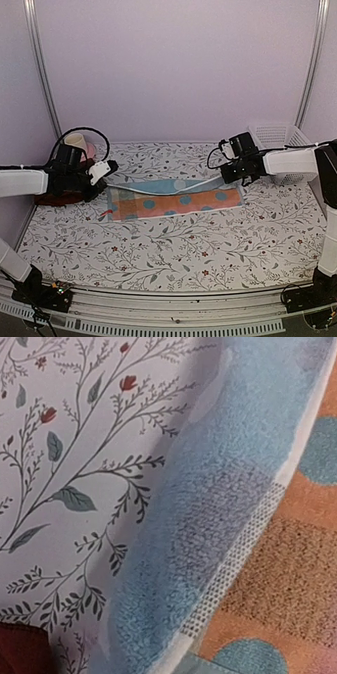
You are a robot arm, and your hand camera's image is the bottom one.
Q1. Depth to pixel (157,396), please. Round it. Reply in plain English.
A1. Pixel (157,396) lies at roughly 24 cm from the camera.

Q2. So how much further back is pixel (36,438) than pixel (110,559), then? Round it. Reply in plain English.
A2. The offset in depth of pixel (36,438) relative to pixel (110,559) is 6 cm.

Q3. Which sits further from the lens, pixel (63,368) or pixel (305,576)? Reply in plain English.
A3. In this photo, of pixel (305,576) and pixel (63,368), the more distant one is pixel (63,368).

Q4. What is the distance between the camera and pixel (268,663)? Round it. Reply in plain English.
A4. The camera sees pixel (268,663) at a depth of 16 cm.

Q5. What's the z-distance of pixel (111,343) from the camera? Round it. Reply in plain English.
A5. The image puts pixel (111,343) at a depth of 28 cm.

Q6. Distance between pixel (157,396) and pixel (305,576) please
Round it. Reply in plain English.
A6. Pixel (157,396) and pixel (305,576) sit about 16 cm from each other.

